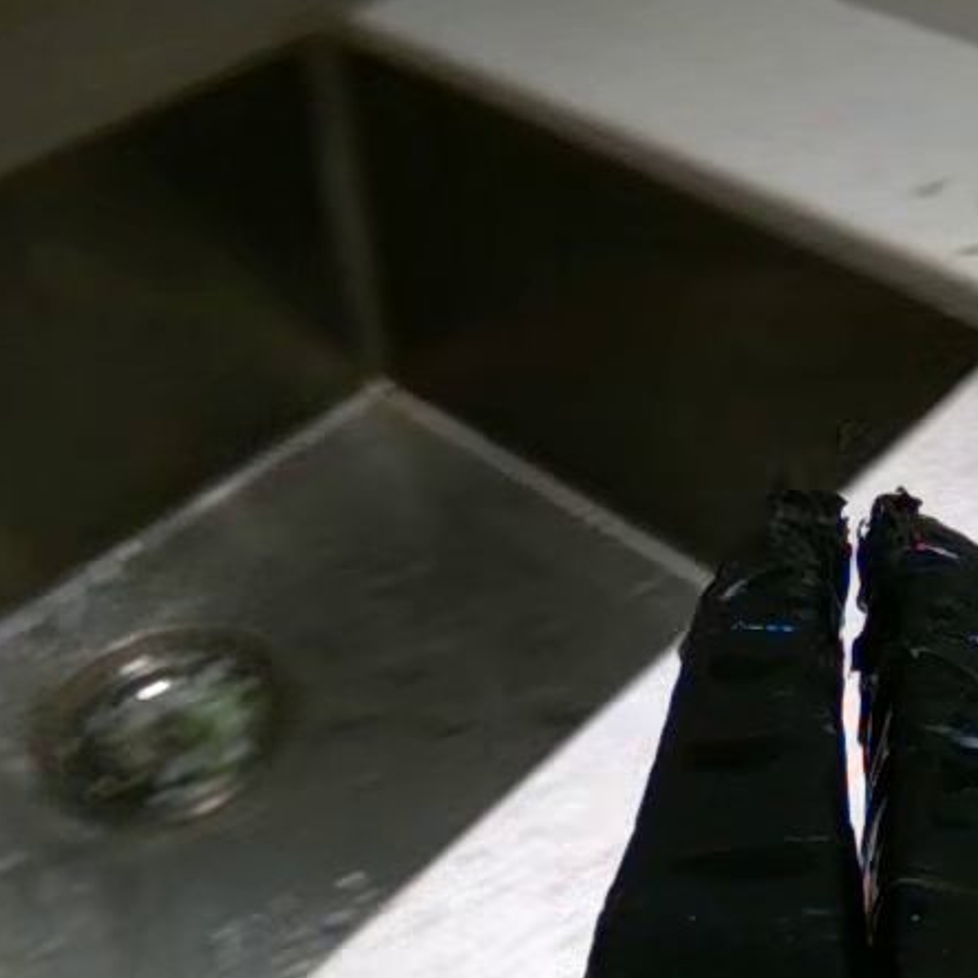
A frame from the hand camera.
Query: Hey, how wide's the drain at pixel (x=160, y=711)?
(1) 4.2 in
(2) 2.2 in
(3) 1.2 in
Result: (1)
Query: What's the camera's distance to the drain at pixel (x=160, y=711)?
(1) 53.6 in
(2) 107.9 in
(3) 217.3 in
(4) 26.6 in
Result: (4)
